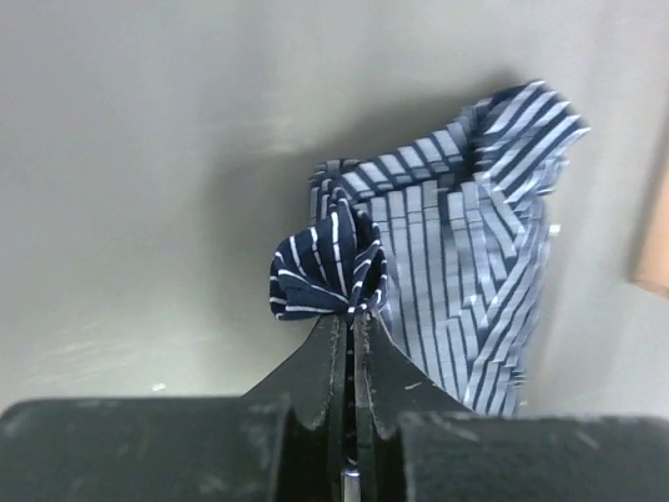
Along the optical axis, pixel column 529, row 374 is offset behind pixel column 282, row 185 by 11 cm.
Between pixel column 566, row 25 and pixel column 186, row 297, the greater distance from the camera belongs to pixel column 566, row 25.
Pixel column 115, row 374 appears at a camera distance of 16 cm.
Pixel column 566, row 25 and pixel column 390, row 29 sit about 9 cm from each other.
